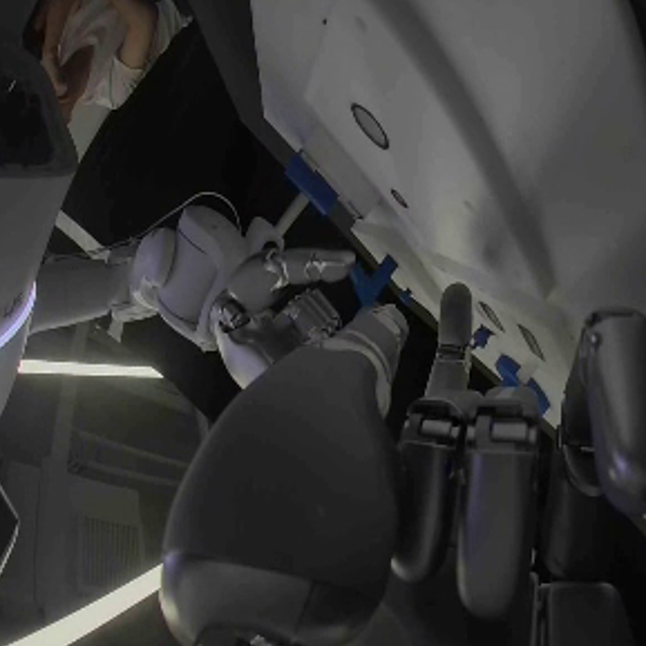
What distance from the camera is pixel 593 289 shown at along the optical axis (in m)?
0.073

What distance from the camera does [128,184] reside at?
1.129m

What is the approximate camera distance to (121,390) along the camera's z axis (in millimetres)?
2130

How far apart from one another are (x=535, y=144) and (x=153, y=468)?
2.441 m

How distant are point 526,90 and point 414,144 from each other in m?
0.053

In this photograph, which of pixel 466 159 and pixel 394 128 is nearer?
pixel 466 159

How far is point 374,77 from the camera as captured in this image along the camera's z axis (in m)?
0.088

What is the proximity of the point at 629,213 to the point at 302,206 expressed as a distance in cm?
127.6

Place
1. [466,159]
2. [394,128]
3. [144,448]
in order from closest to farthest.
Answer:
[466,159] → [394,128] → [144,448]

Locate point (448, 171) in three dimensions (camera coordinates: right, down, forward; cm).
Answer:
(4.2, -4.4, 9.5)

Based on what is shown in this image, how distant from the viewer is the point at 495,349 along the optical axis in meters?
0.261

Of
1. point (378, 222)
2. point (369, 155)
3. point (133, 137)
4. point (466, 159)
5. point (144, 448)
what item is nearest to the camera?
point (466, 159)

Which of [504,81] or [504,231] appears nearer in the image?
[504,81]

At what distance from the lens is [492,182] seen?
0.080 metres

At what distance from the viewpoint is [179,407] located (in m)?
2.455

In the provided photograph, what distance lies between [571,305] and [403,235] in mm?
175

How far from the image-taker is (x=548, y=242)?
8.3 cm

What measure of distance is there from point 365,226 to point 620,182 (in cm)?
31.2

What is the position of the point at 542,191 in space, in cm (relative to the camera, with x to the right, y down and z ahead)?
(6.2, -3.3, 7.0)

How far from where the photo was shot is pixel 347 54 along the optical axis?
0.296 ft

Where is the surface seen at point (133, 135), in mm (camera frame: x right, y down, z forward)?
(-827, -643, 1092)

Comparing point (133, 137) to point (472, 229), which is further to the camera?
point (133, 137)

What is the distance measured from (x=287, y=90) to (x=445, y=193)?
15.1 cm
